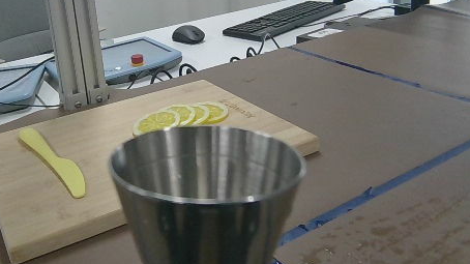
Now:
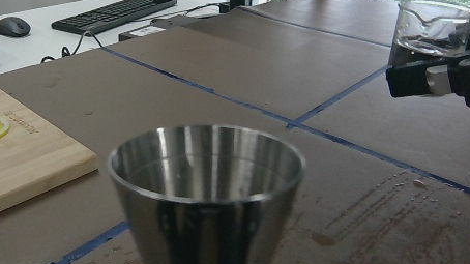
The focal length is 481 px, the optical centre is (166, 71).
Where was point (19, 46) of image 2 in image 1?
[196, 51]
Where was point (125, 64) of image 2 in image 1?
[317, 61]
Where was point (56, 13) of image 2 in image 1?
[225, 21]
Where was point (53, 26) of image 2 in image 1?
[224, 33]
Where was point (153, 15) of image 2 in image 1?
[324, 19]
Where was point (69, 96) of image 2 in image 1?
[271, 89]
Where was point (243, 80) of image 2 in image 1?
[450, 74]
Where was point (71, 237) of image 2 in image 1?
[312, 206]
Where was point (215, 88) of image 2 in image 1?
[421, 82]
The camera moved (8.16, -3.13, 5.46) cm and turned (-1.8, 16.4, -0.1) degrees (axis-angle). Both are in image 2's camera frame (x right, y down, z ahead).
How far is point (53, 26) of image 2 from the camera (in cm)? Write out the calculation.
Same point in image 1: (224, 33)
Lens distortion: small
With the camera's turn undone = (224, 33) rotated by (1.8, -16.4, 0.1) degrees = (85, 17)
Parallax in x = 85 - 53 = 32 px
Pixels from centre = 85 - 166 = -81 px
Depth = (focal length * move right - pixels from centre * move ahead) / parallax = (481 * 8.16 - (-81) * 5.46) / 32 = (3924.96 - (-442.26)) / 32 = 4367.22 / 32 = 136.5 cm
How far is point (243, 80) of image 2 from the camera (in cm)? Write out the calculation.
Same point in image 1: (450, 74)
Lens distortion: small
With the camera's turn undone = (450, 74) rotated by (1.8, -16.4, 0.1) degrees = (287, 60)
Parallax in x = 287 - 243 = 44 px
Pixels from centre = 287 - 166 = 121 px
Depth = (focal length * move right - pixels from centre * move ahead) / parallax = (481 * 8.16 - 121 * 5.46) / 44 = (3924.96 - 660.66) / 44 = 3264.3 / 44 = 74.2 cm
